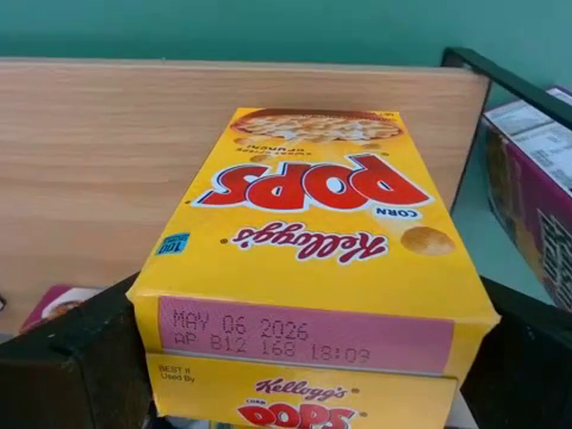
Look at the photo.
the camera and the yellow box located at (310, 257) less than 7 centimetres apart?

No.

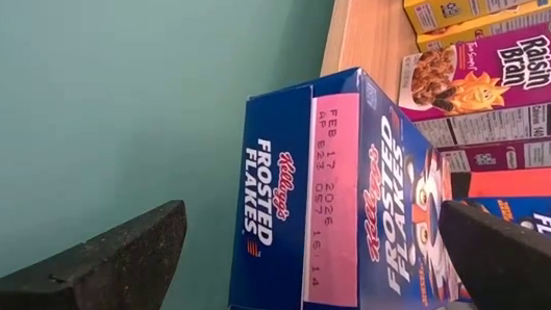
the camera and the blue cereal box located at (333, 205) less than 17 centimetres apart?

Yes.

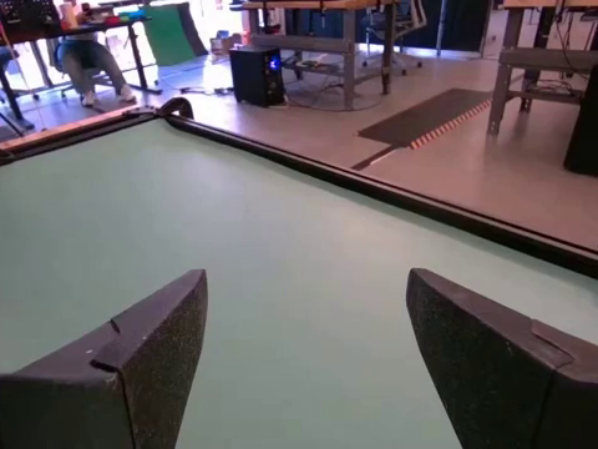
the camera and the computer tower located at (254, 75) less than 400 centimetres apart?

Yes.

